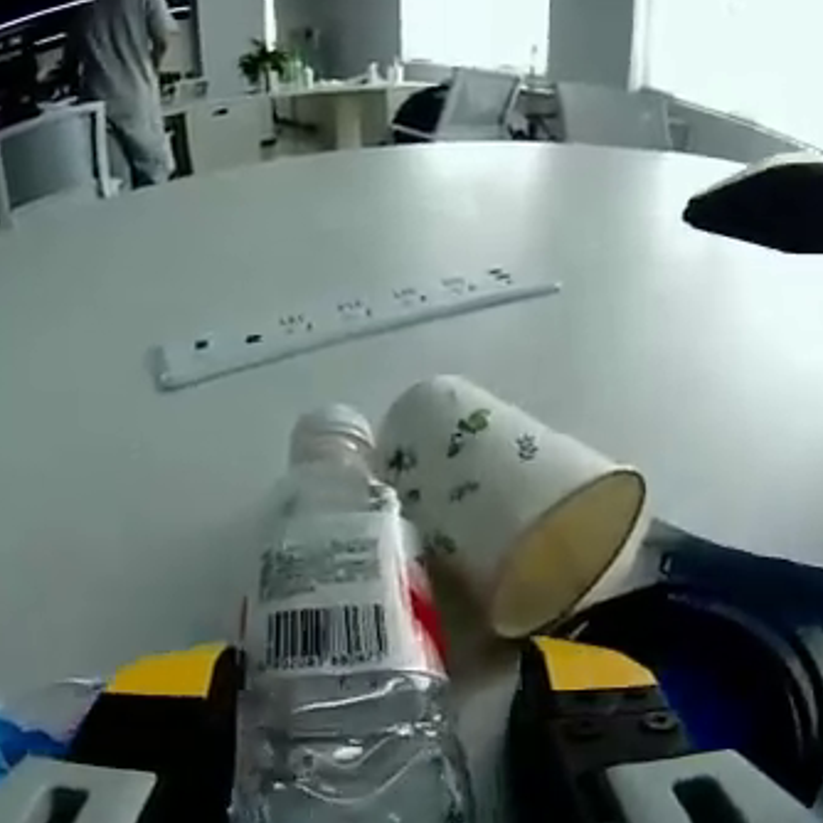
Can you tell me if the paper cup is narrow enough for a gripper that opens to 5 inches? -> yes
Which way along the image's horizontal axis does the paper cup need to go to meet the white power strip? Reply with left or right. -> left
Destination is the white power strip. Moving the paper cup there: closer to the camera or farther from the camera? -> farther
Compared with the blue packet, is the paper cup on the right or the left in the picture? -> left
